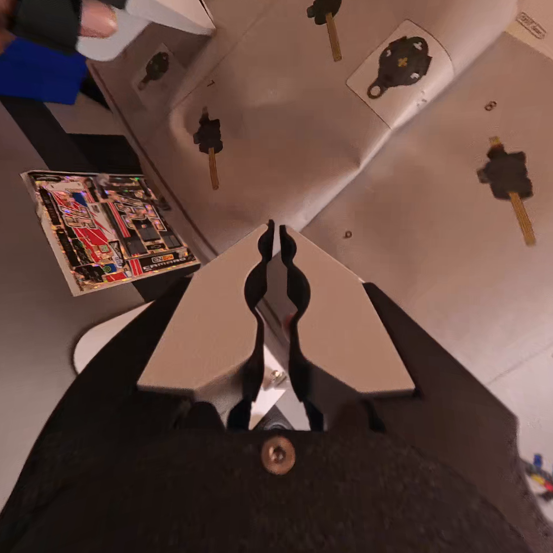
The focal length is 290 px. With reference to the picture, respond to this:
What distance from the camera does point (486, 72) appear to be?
135 millimetres

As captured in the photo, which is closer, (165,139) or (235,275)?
(235,275)

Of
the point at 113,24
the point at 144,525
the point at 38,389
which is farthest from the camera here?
the point at 38,389

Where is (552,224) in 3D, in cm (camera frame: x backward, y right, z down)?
(-12.9, 12.6, -2.4)

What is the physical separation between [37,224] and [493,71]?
0.392m

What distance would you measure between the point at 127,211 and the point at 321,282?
352mm

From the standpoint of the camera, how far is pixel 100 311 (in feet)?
0.947

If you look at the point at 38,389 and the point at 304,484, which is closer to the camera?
the point at 304,484

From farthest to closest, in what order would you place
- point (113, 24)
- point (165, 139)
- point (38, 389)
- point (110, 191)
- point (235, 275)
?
point (110, 191)
point (38, 389)
point (165, 139)
point (113, 24)
point (235, 275)

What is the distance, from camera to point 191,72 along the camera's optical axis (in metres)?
0.176

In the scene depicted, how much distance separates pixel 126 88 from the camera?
197mm

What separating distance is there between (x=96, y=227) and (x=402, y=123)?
0.333 m

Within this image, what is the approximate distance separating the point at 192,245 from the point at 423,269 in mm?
134

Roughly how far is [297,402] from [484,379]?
0.246 meters

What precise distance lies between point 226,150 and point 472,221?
13.8 centimetres

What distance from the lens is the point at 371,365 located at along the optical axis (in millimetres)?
71

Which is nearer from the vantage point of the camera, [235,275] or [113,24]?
[235,275]

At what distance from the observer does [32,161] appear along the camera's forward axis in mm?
330

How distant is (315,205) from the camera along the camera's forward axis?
0.160 m

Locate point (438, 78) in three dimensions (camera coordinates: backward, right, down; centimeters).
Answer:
(-13.3, 7.9, -9.7)

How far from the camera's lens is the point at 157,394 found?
0.215 feet

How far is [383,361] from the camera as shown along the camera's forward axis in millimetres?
71

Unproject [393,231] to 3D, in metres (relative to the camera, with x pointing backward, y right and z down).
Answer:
(-0.150, 0.062, -0.024)
